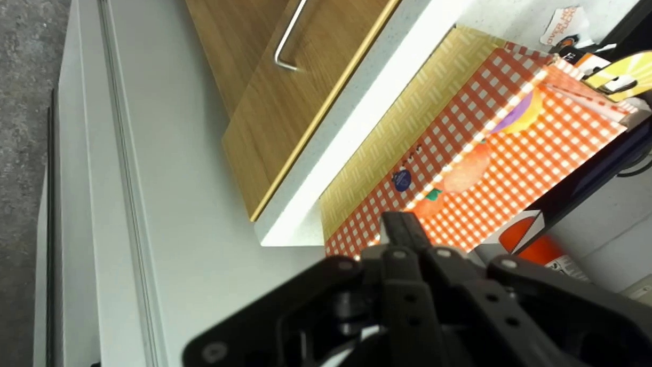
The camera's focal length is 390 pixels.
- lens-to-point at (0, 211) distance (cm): 129.1
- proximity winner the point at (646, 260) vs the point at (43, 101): point at (646, 260)
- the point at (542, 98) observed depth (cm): 40.0
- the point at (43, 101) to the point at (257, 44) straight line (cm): 88.9
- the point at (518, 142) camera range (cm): 42.0
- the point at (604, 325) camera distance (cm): 9.8
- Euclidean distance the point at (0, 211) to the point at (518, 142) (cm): 155.6
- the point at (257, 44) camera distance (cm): 56.5
